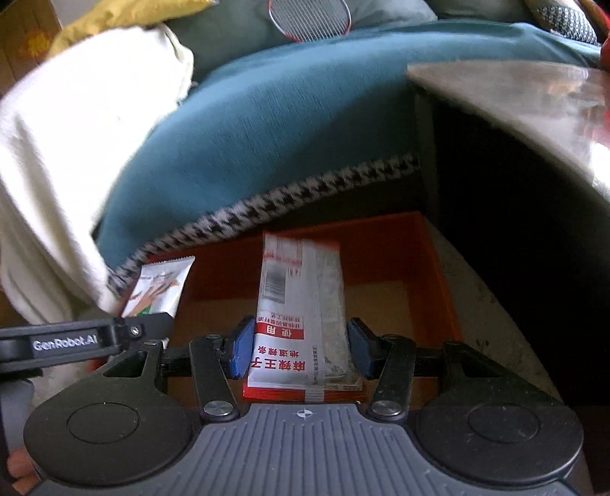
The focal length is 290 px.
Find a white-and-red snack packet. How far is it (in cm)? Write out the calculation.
Position in the image: (301, 309)
Opposite edges: (257, 310), (346, 319)
Span in pixels = √((346 - 257)² + (319 - 310)²) = 89 px
Physical span ≈ 4.4 cm
Distance = focal length × physical span / span in pixels = 290 × 4.4 / 89 = 14.3 cm
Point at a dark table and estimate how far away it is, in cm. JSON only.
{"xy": [515, 99], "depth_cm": 12.1}
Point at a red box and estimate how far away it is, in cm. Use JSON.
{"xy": [435, 267], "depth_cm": 17.4}
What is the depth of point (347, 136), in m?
0.234
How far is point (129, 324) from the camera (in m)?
0.145
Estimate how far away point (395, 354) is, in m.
0.084
